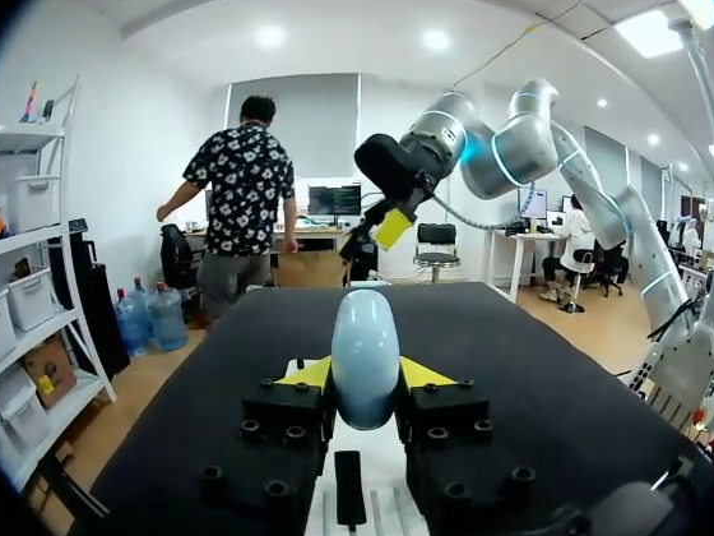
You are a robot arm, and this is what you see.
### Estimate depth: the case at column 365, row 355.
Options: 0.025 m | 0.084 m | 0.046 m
0.084 m

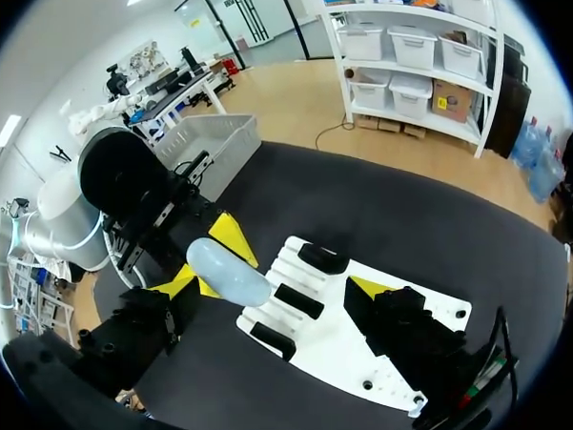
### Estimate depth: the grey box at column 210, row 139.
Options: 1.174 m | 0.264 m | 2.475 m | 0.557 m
0.557 m

